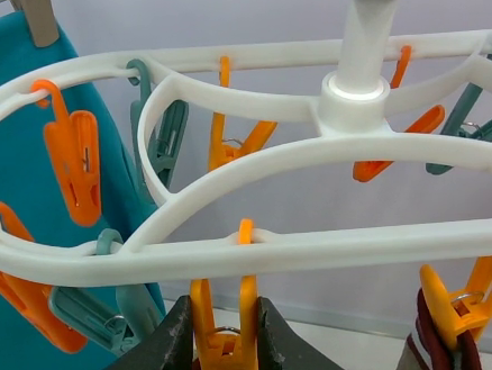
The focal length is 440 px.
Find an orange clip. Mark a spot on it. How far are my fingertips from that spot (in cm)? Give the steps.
Where the fingertips would meet: at (223, 308), depth ≈ 14.9 cm
Orange clip: at (72, 134), depth ≈ 20.3 cm
Ahead = object depth − fingertip depth = 20.3 − 14.9 = 5.4 cm
Right of the fingertips ≈ -7.1 cm
Down from the fingertips ≈ -7.3 cm
Straight-line distance = √(ahead² + right² + down²) = √(5.4² + (-7.1)² + (-7.3)²) = 11.5 cm
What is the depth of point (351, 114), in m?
0.154
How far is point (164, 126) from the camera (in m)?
0.217
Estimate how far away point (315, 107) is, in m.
0.167
